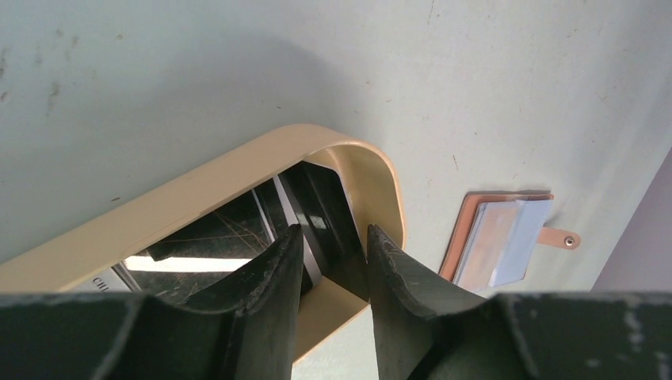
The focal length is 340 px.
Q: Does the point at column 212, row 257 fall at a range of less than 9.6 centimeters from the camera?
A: no
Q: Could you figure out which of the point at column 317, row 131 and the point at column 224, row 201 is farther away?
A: It's the point at column 317, row 131.
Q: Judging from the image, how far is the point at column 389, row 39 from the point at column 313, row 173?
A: It's about 8.4 centimeters.
